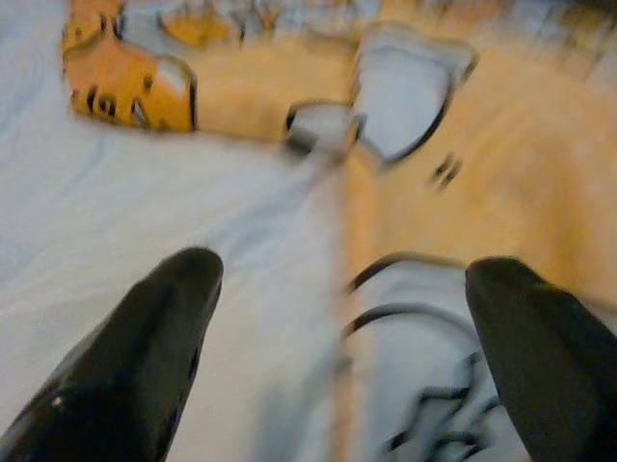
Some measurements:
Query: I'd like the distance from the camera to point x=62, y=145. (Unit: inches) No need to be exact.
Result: 12 in
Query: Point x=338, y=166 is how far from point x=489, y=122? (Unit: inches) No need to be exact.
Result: 5 in
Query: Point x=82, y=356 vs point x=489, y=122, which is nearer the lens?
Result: point x=82, y=356
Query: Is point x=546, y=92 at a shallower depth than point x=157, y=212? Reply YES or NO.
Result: NO
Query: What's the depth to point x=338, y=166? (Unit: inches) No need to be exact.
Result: 11 in
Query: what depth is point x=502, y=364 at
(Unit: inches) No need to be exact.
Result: 3 in
